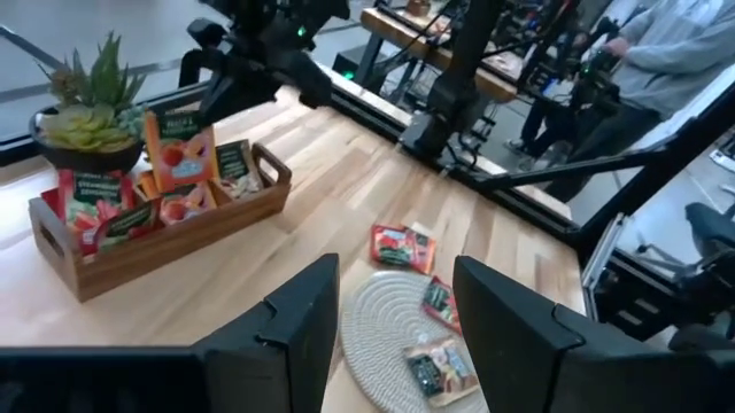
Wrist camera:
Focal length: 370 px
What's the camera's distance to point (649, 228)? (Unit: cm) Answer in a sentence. That's 299.9 cm.
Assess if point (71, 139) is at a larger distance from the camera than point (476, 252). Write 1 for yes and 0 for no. 0
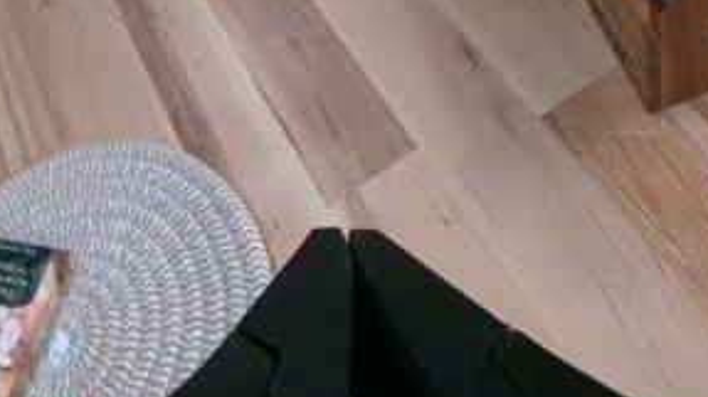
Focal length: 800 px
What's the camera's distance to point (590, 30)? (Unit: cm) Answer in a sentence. That's 32.1 cm.
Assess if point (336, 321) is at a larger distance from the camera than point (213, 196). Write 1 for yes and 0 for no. 0
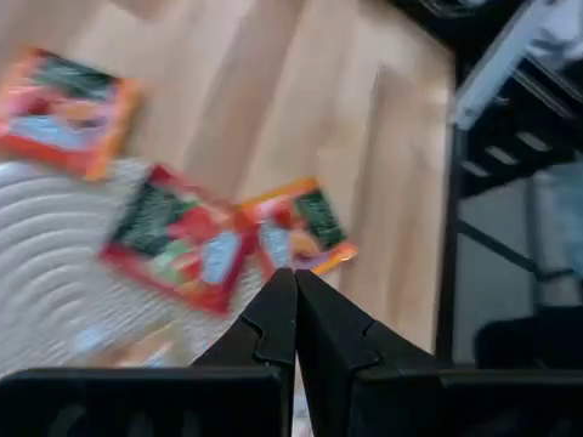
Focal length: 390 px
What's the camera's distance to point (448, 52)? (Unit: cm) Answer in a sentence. That's 45.8 cm.
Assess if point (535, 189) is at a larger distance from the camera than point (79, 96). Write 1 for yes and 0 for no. 1
